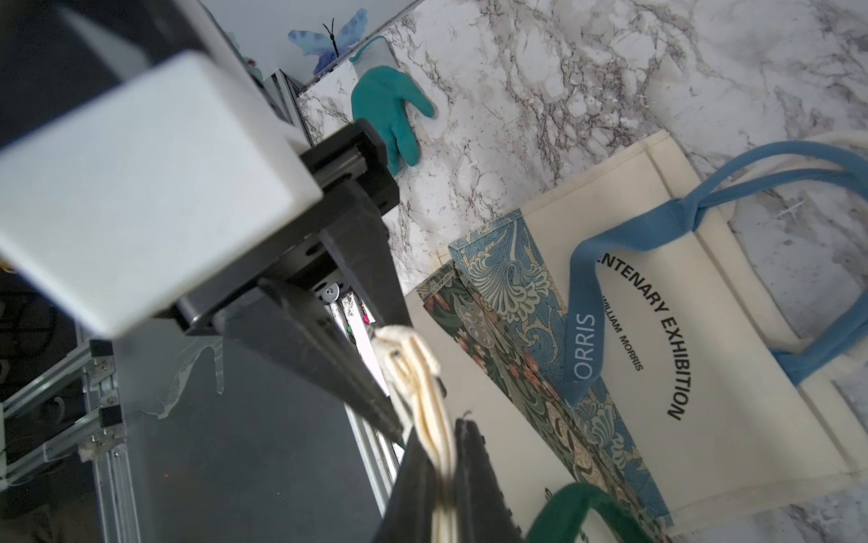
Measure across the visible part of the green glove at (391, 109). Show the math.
Actual span ≈ 15.4 cm
Edges: (365, 71), (419, 150)
Span in pixels = √((419 - 365)² + (150 - 71)²) = 96 px
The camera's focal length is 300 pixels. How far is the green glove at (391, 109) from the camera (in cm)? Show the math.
Depth = focal length × actual span / span in pixels = 300 × 15.4 / 96 = 48.1 cm
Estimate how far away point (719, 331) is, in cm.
30.9
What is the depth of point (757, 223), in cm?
33.1
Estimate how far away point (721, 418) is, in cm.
30.2
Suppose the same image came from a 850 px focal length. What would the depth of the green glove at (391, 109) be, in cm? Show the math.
Depth = focal length × actual span / span in pixels = 850 × 15.4 / 96 = 136.4 cm
